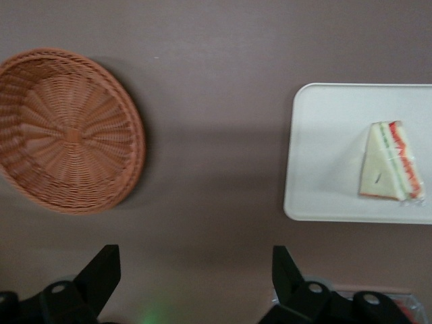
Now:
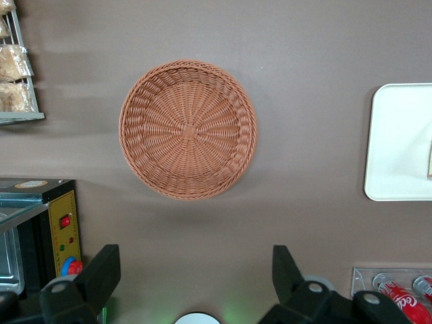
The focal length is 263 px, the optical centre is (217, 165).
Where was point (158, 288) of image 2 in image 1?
hidden
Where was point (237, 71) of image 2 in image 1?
[126, 61]
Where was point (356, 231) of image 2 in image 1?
hidden
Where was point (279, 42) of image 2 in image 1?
[175, 24]
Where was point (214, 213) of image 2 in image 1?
[117, 225]
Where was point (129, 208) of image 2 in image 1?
[23, 215]
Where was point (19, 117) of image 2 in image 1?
out of view
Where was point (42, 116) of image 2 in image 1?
out of view
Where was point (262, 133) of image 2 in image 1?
[163, 138]
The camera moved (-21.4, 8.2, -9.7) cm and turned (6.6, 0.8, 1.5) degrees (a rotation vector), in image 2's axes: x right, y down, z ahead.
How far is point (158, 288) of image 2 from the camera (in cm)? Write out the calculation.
Same point in image 1: hidden, so can't triangulate
Estimated depth ≈ 68.8 cm
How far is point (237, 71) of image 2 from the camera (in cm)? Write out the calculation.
Same point in image 1: (126, 61)
Lens distortion: small
Corrected for the turn = (126, 61) rotated by (-6.6, -0.8, -1.5) degrees = (123, 97)
Parallax in x = 123 - 237 = -114 px
Pixels from centre = 123 - 217 = -94 px
Depth = (focal length · move right - pixels from centre · move ahead) / parallax = (263 · (-21.4) - (-94) · (-9.7)) / (-114) = (-5628.2 - 911.8) / (-114) = -6540 / (-114) = 57.4 cm
